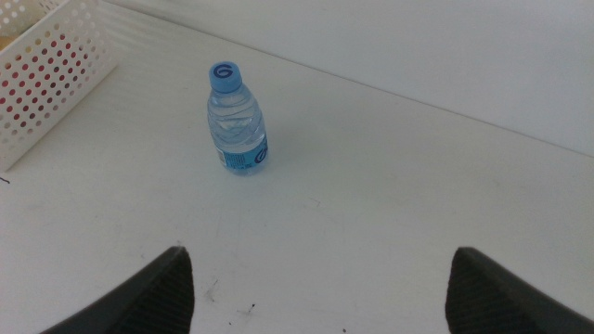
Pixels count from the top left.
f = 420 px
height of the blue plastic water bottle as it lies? 17.3 centimeters.
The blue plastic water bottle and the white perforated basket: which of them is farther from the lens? The white perforated basket.
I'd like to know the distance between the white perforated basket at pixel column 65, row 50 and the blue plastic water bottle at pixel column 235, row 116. 27.8 centimeters.
